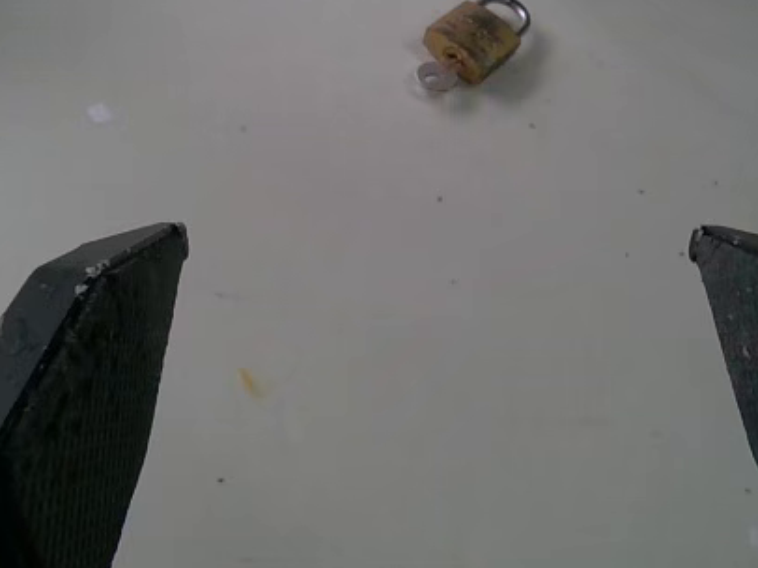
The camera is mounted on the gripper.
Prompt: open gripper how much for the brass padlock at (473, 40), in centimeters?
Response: 2.5

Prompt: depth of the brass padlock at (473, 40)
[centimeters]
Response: 23.7

